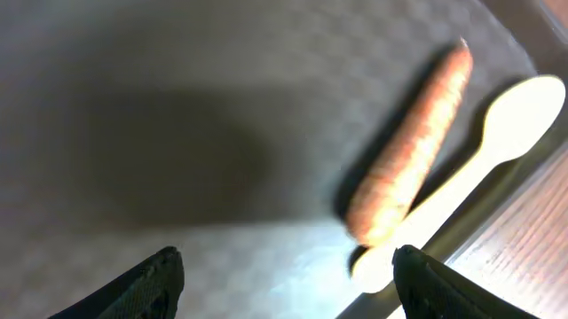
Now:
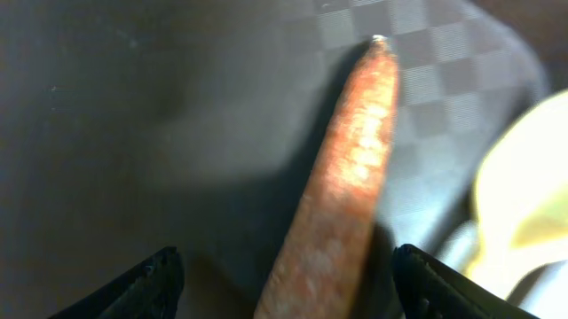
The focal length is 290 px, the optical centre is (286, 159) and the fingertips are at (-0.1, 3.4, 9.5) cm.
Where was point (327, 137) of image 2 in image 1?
[430, 86]
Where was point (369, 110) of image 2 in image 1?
[456, 76]
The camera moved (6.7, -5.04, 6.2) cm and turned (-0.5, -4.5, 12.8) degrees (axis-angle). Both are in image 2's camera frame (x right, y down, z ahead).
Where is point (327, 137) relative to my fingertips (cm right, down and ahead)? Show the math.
In image 1: (430, 86)
Lens distortion: small
Without the rotation = (430, 86) rotated by (0.5, 4.5, -12.8) degrees = (439, 46)
Disparity in x = 439 - 327 = 112 px
Pixels from centre = 439 - 286 = 153 px
Depth = (focal length * move right - pixels from centre * move ahead) / disparity = (290 * 6.7 - 153 * 6.2) / 112 = (1943 - 948.6) / 112 = 994.4 / 112 = 8.9 cm
Right of the camera = (x - centre x) * depth / focal length = (327 - 286) * 8.9 / 290 = 1.3 cm
Down from the camera = (y - centre y) * depth / focal length = (137 - 159) * 8.9 / 290 = -0.7 cm
From the fingertips = (right, down, depth) - fingertips = (1.3, -0.7, 8.9) - (-0.1, 3.4, 9.5) = (1.4, -4.1, -0.6) cm
If I closed now, would that point be between the fingertips? no
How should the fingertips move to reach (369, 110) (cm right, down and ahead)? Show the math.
In image 1: (456, 76)
Lens distortion: small
Without the rotation = (456, 76) rotated by (0.5, 4.5, -12.8) degrees = (464, 29)
Disparity in x = 464 - 369 = 95 px
Pixels from centre = 464 - 286 = 178 px
Depth = (focal length * move right - pixels from centre * move ahead) / disparity = (290 * 6.7 - 178 * 6.2) / 95 = (1943 - 1103.6) / 95 = 839.4 / 95 = 8.8 cm
Right of the camera = (x - centre x) * depth / focal length = (369 - 286) * 8.8 / 290 = 2.5 cm
Down from the camera = (y - centre y) * depth / focal length = (110 - 159) * 8.8 / 290 = -1.5 cm
From the fingertips = (right, down, depth) - fingertips = (2.5, -1.5, 8.8) - (-0.1, 3.4, 9.5) = (2.6, -4.9, -0.7) cm
If I closed now, would that point be between the fingertips? no
